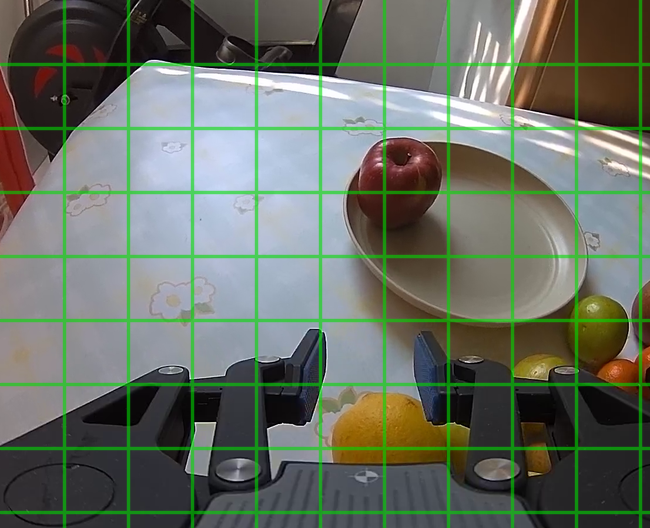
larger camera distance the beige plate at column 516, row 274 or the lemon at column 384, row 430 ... The beige plate
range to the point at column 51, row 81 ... 82.7 centimeters
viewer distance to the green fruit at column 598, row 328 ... 24.4 centimeters
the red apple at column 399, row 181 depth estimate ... 29.8 centimeters
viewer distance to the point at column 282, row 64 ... 65.7 centimeters
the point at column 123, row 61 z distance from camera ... 78.3 centimeters
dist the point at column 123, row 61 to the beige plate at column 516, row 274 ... 85.7 centimeters
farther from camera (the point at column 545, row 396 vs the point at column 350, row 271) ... The point at column 350, row 271
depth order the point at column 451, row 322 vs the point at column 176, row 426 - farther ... The point at column 451, row 322
